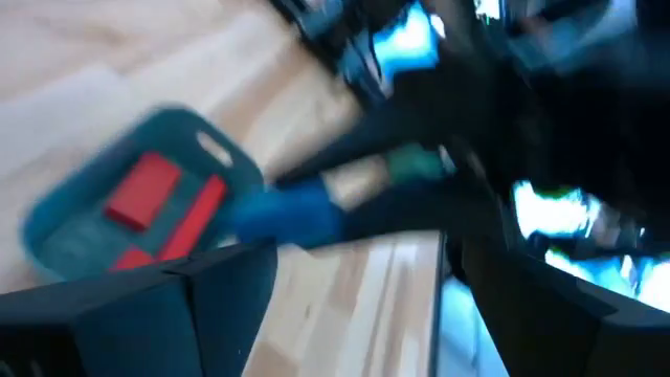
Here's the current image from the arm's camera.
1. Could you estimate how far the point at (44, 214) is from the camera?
19.3 centimetres
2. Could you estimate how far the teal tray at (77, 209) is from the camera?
23.7 centimetres
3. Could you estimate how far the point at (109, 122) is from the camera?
28.6 centimetres
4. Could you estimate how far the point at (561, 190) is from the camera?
13.1 centimetres
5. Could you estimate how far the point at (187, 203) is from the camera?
29.7 centimetres
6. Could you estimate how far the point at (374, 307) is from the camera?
41.6 centimetres
